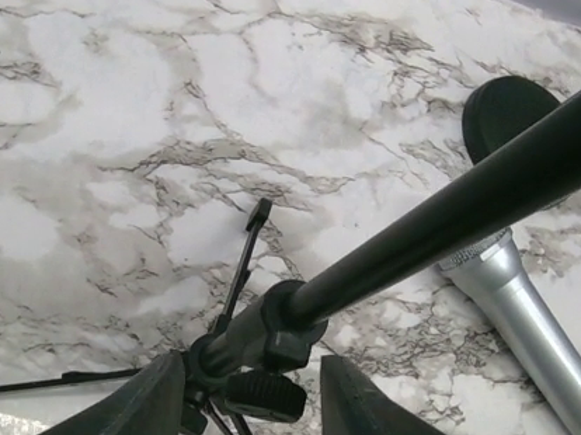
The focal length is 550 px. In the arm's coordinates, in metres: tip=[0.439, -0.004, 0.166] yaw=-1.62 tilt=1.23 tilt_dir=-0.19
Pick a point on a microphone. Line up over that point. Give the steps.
Microphone: pixel (486, 270)
Where the gripper would land: (255, 370)
Gap right in the picture ≈ 0.184 m
Gap up in the picture ≈ 0.094 m
Picture right, in the arm's axes = (cos(yaw), sin(yaw)) = (cos(-1.62), sin(-1.62)) = (-0.049, -0.999)
Picture up, in the arm's axes = (-sin(yaw), cos(yaw)) = (0.999, -0.049)
Move = gap right · picture right + gap up · picture up = 0.184 · (-0.049, -0.999) + 0.094 · (0.999, -0.049) = (0.085, -0.188) m
Goal = tip + move = (0.439, -0.004) + (0.085, -0.188) = (0.524, -0.192) m
Distance to move = √(0.085² + (-0.188)²) = 0.206 m
Lined up before the move (within 0.02 m)? 0.206 ≥ 0.02, so no
